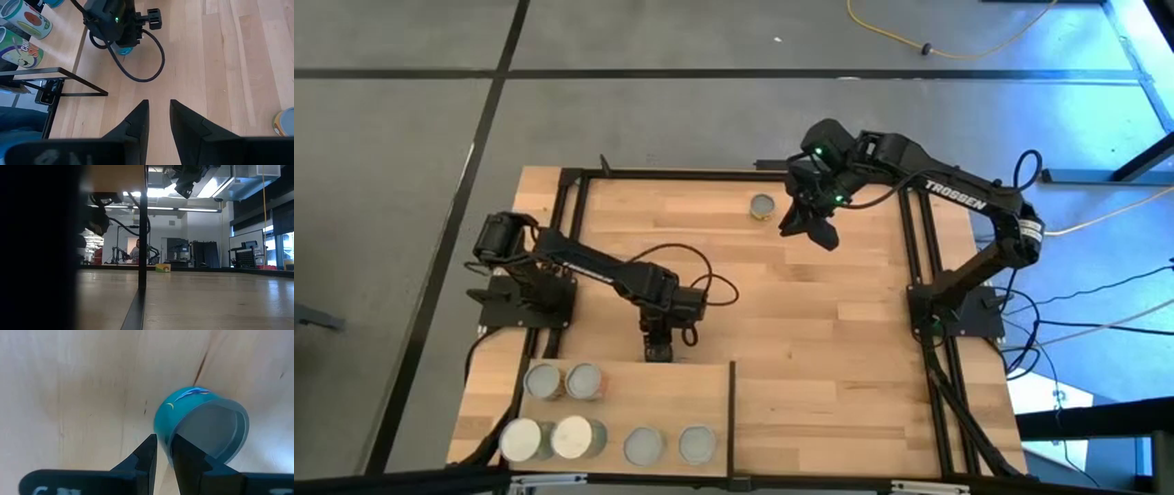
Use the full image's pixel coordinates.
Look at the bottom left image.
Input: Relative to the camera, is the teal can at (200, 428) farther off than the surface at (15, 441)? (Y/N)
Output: Y
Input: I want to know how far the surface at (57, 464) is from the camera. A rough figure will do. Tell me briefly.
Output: 12 cm from the camera.
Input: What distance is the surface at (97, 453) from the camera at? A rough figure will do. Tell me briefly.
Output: Looks like 12 cm.
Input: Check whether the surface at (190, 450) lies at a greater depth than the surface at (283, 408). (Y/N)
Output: N
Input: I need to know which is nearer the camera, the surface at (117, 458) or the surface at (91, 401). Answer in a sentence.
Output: That's the surface at (91, 401).
